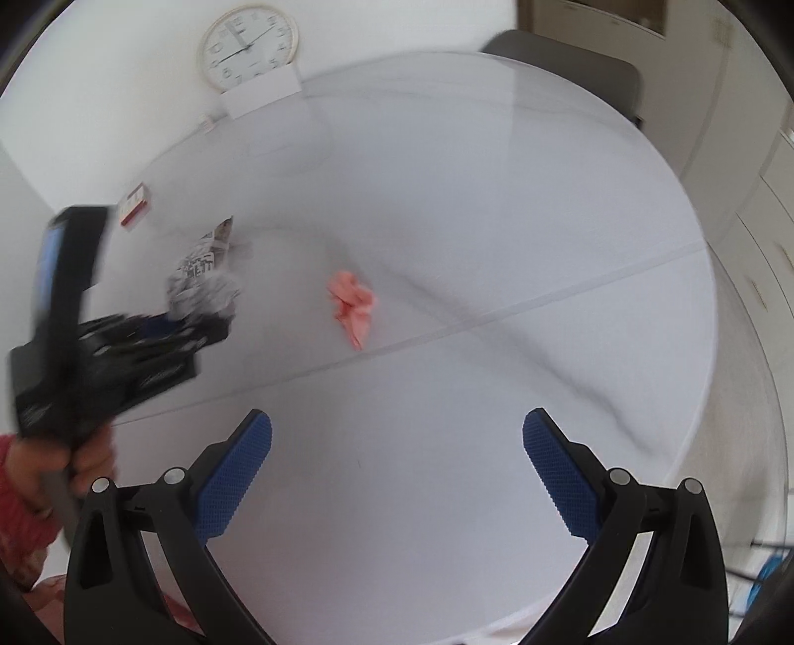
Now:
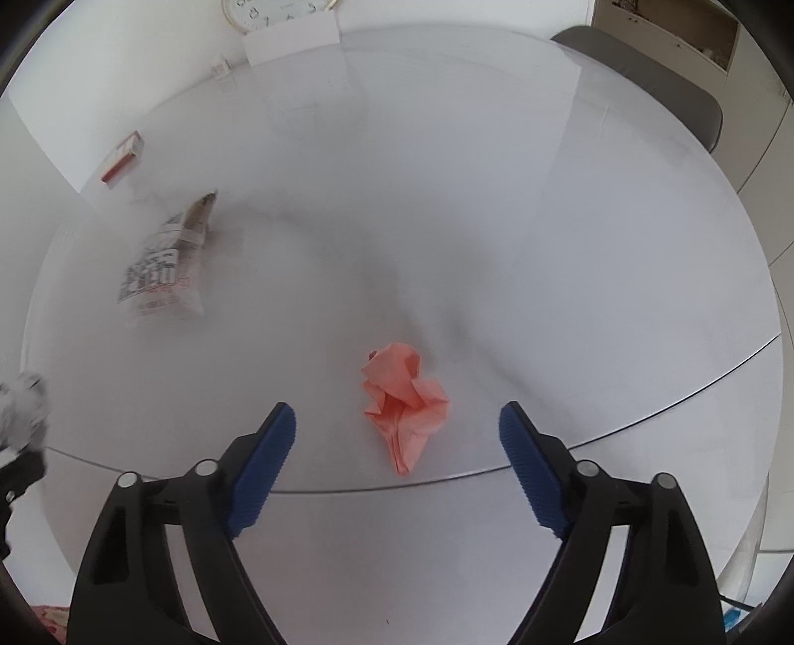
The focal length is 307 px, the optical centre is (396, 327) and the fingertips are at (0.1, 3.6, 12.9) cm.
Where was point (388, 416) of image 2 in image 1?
[346, 315]
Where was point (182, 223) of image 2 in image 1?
[213, 237]
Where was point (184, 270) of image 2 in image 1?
[218, 265]
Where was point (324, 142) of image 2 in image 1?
[299, 173]
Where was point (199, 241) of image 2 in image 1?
[226, 247]
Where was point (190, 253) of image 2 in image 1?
[221, 255]
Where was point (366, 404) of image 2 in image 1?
[334, 311]
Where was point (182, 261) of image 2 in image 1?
[216, 260]
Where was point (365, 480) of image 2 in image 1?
[335, 357]
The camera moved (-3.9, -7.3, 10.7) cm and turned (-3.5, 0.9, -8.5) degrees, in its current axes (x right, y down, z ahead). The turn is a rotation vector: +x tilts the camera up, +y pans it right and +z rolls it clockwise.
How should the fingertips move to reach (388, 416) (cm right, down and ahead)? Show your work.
Same point in image 1: (346, 315)
Lens distortion: small
Without the rotation = (346, 315) rotated by (3.5, -0.9, 8.5) degrees = (345, 288)
Shift in y = 288 − 416 = -128 px
Pixels from centre = 288 − 327 = -39 px
Depth = (focal length × move down − pixels from centre × move ahead) / shift = (307 × (-7.3) − (-39) × 10.7) / (-128) = (-2241.1 − (-417.3)) / (-128) = -1823.8 / (-128) = 14.2 cm
Right of the camera = (x − centre x) × depth / focal length = (388 − 396) × 14.2 / 307 = -0.4 cm
Down from the camera = (y − centre y) × depth / focal length = (416 − 327) × 14.2 / 307 = 4.1 cm
Offset = (right, down, depth) − fingertips = (-0.4, 4.1, 14.2) − (0.1, 3.6, 12.9) = (-0.5, 0.5, 1.3) cm
If I closed now, would that point be between the fingertips? maybe
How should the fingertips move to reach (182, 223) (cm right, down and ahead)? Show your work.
Same point in image 1: (213, 237)
Lens distortion: too large to triangulate
Depth by eye ≈ 17.0 cm
Right of the camera ≈ -15.3 cm
Down from the camera ≈ -7.4 cm
Offset = (right, down, depth) − fingertips = (-15.3, -7.4, 17.0) − (0.1, 3.6, 12.9) = (-15.4, -11.0, 4.1) cm
If I closed now, would that point be between the fingertips? no
